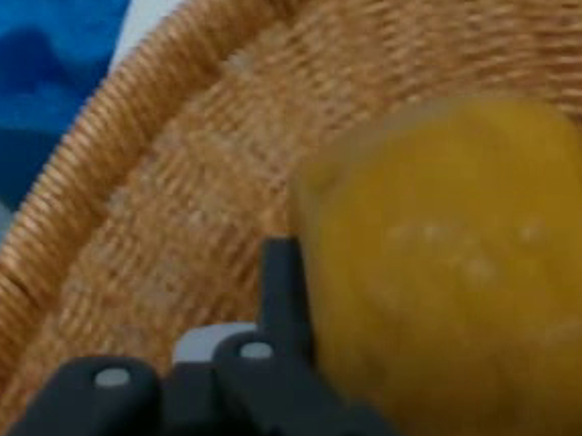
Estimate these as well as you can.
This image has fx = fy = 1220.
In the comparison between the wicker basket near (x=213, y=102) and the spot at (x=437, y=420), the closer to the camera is the spot at (x=437, y=420).
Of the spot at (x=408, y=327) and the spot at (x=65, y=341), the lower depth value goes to the spot at (x=408, y=327).
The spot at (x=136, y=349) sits 31.9 cm from the camera.
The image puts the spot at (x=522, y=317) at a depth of 15.3 cm.
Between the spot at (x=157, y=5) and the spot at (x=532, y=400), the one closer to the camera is the spot at (x=532, y=400).
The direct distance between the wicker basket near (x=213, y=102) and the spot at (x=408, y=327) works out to 16.9 cm.
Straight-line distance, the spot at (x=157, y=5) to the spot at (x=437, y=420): 27.9 cm.
